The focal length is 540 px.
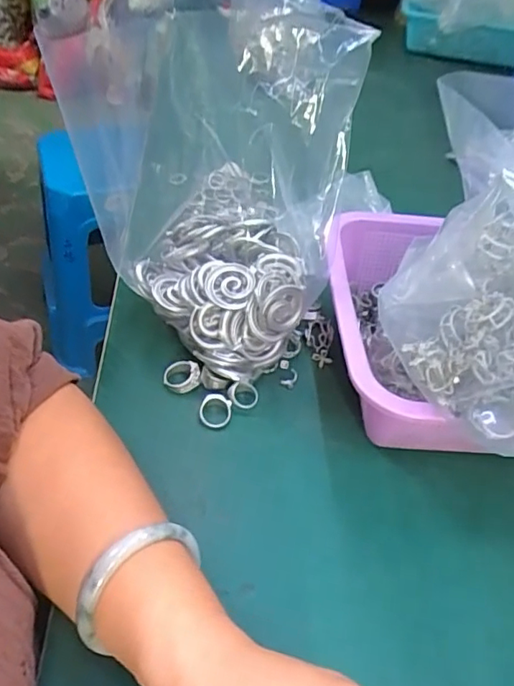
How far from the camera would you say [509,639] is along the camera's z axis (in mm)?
320

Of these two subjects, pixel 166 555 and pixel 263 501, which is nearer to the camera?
pixel 166 555

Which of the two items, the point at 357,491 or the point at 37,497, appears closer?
the point at 37,497

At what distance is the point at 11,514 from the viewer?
0.894ft

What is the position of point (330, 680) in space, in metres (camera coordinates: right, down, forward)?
(0.028, 0.128, 0.205)

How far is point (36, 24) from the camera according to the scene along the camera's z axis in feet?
6.939

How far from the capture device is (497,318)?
0.302 metres

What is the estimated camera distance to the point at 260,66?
0.326 m

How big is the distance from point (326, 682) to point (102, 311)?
1062 millimetres

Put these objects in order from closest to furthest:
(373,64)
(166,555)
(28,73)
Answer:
1. (166,555)
2. (373,64)
3. (28,73)

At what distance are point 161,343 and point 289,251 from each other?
0.128m

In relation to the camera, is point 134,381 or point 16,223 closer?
point 134,381

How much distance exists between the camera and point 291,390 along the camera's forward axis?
1.422ft

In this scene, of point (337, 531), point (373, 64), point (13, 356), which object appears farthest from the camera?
point (373, 64)

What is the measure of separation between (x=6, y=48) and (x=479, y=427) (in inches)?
98.90

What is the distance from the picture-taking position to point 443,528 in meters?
0.366

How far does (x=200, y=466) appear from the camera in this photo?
380 mm

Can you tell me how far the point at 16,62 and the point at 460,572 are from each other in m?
2.537

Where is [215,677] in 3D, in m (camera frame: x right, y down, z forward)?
(-0.016, 0.128, 0.206)

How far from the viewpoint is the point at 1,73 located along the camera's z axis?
224.0 cm

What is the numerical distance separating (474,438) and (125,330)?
27.3 centimetres

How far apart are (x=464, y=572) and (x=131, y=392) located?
26.0cm

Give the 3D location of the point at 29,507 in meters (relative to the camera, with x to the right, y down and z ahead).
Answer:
(-0.117, 0.085, 0.273)
